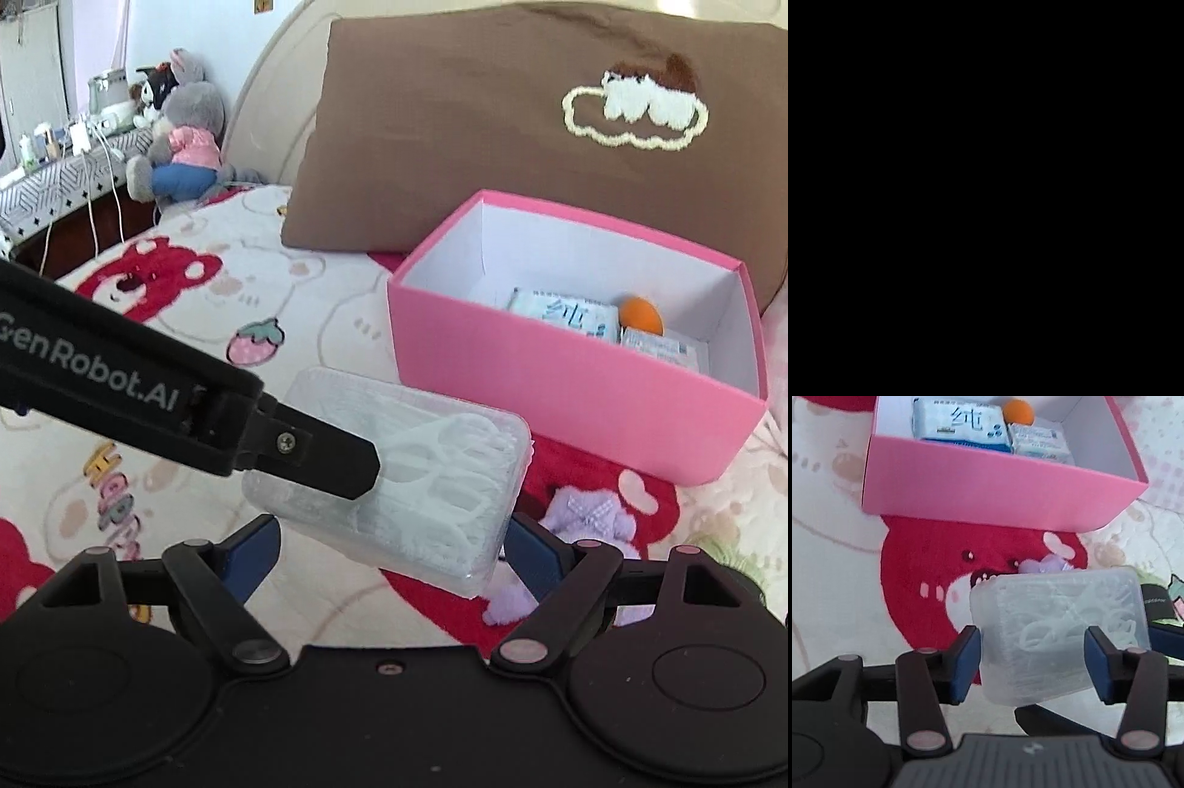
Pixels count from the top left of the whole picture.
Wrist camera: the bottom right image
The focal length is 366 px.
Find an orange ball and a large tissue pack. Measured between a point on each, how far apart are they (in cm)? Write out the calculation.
Orange ball: pixel (1019, 411), depth ≈ 46.3 cm
Large tissue pack: pixel (956, 425), depth ≈ 41.7 cm
Difference across the image ≈ 8.1 cm
Depth difference = 46.3 − 41.7 = 4.6 cm
Straight-line distance = √(difference across the image² + depth difference²) = √(8.1² + 4.6²) = 9.3 cm
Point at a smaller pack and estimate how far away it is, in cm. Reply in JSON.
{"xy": [1039, 442], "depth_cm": 46.6}
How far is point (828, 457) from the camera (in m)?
0.343
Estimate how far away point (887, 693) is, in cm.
9.1
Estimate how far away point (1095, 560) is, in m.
0.441
